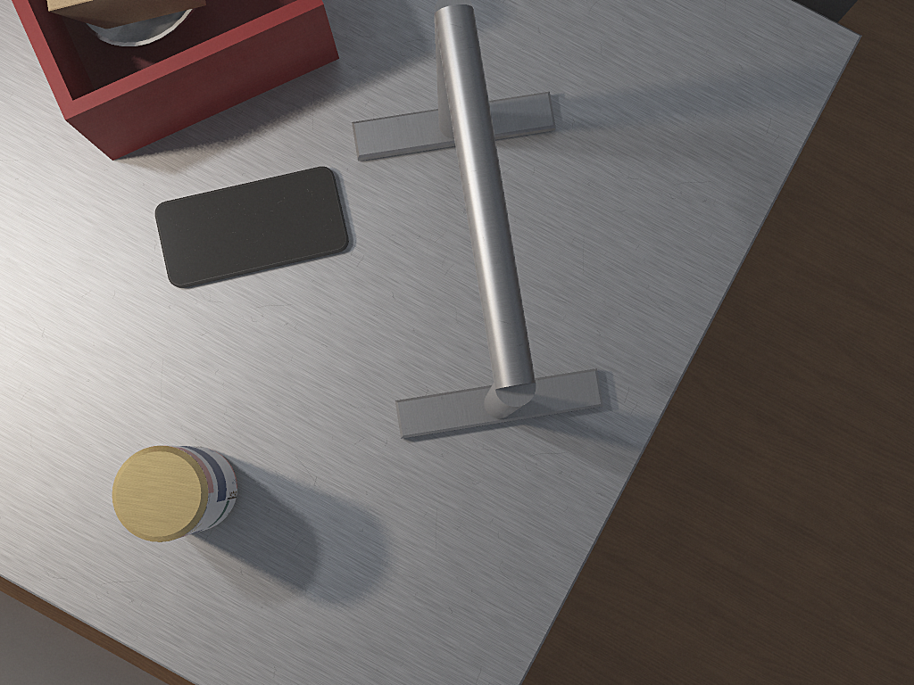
the depth at the phone at (251, 226) in millimetres? Roughly is fine. 962 mm
the depth at the can at (173, 491) in millimetres? Roughly is fine. 830 mm
the depth at point (780, 335) in millimetres? Roughly is fine. 1582 mm
the depth at point (8, 25) in millimetres? Roughly is fine. 984 mm
the depth at point (152, 425) in millimetres? Roughly is fine. 956 mm
the depth at point (339, 444) in millimetres? Roughly is fine. 955 mm
what is distance between point (339, 444) and the phone at (251, 226)
Measure in millimetres. Roughly is fine. 186 mm
